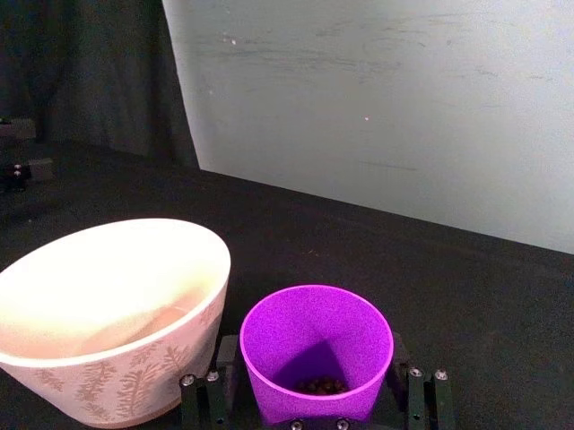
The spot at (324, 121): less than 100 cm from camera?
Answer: Yes.
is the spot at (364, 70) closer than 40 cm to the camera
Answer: No.
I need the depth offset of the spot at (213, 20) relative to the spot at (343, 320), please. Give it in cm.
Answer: 62.8
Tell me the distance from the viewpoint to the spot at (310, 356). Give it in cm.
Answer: 16.7
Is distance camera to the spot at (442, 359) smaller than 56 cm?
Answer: Yes.
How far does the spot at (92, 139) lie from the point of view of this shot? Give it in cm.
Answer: 83.4
